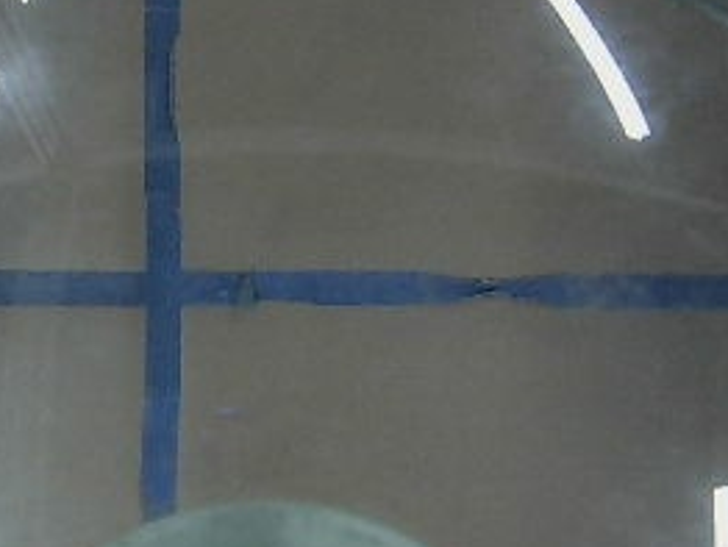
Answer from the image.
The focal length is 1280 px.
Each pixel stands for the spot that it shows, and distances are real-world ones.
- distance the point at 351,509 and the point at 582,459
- around 69 mm
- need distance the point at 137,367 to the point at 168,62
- around 86 mm
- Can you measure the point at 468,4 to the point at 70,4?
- around 110 mm
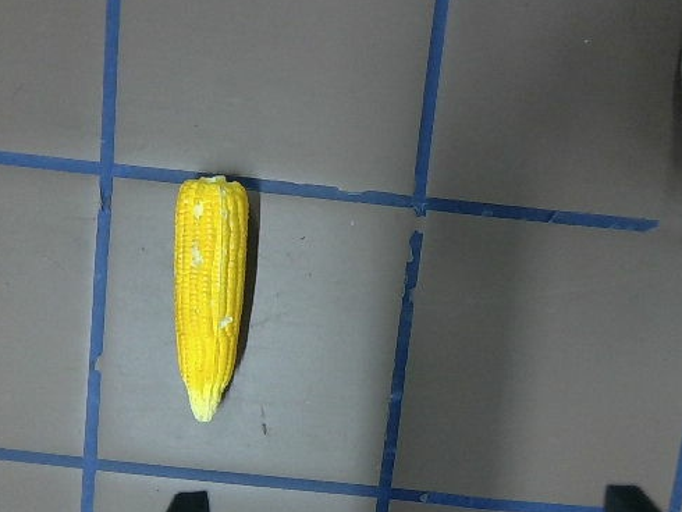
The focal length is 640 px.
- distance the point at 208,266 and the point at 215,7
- around 190 mm
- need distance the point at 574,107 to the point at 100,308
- around 395 mm
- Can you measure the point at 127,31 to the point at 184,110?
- around 69 mm
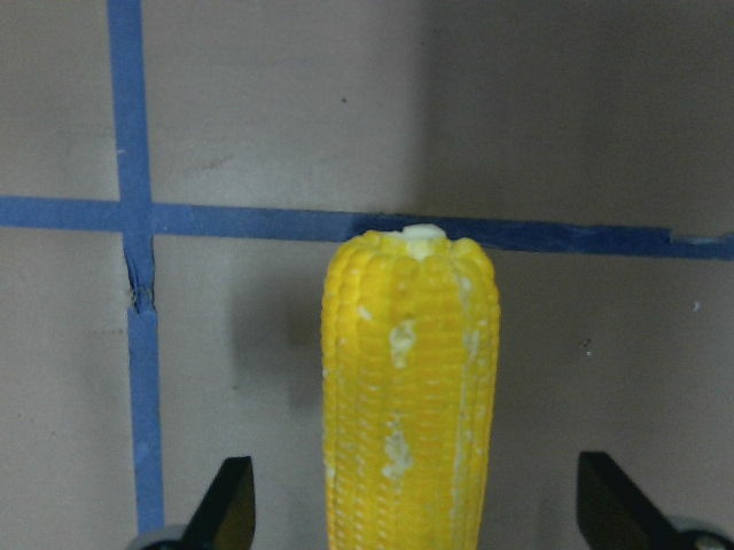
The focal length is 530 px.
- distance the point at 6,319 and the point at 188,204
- around 74 mm
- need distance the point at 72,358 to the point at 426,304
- around 126 mm
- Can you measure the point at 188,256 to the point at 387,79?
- around 84 mm
